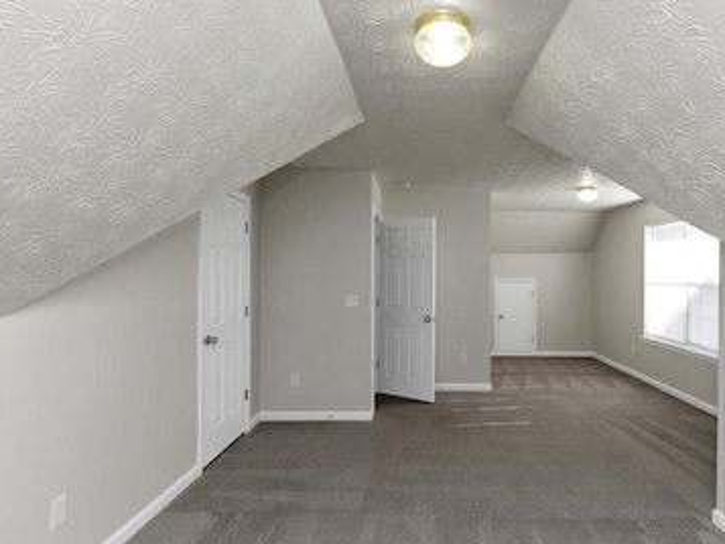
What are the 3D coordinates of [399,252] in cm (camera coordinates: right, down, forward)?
(41, -20, 572)

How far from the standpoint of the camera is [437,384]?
6.34 metres

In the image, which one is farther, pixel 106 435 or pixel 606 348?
pixel 606 348

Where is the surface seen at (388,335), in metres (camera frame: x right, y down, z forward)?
(0.32, 0.67, 5.86)

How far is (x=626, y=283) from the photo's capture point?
23.6ft

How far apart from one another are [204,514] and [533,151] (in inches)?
128

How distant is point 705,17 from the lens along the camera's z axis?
1.29 m

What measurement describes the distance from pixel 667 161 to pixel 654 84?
0.41m

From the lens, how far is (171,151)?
1991 millimetres

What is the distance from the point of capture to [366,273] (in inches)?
199

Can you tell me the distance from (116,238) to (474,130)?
232 cm

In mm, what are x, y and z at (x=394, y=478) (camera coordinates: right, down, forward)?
(233, 1319, 3568)

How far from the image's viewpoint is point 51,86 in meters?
1.33

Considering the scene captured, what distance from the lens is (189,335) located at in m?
3.58

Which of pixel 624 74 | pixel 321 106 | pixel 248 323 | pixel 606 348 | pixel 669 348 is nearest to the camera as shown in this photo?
pixel 624 74

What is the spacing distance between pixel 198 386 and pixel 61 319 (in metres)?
1.43

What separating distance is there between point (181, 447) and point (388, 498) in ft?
4.17

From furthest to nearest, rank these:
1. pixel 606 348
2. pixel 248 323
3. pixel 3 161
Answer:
1. pixel 606 348
2. pixel 248 323
3. pixel 3 161

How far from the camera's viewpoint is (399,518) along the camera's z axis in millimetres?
2957

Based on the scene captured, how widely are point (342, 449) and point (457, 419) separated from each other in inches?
51.6

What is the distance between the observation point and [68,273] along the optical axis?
216 centimetres

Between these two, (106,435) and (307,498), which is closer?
(106,435)

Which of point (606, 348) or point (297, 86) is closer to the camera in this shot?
point (297, 86)
